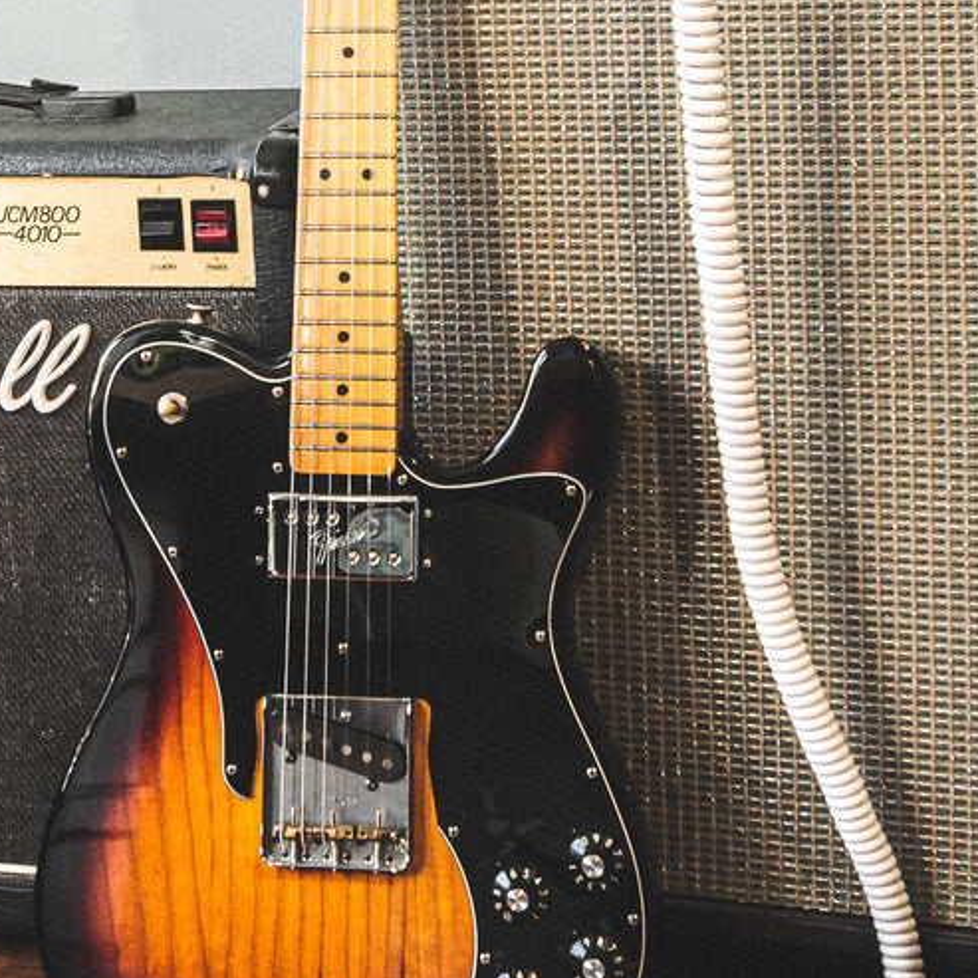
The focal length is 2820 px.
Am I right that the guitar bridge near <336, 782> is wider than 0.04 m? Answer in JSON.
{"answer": true}

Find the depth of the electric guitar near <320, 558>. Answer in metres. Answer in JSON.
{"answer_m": 1.45}

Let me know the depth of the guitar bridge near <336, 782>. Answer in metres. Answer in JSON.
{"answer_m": 1.43}

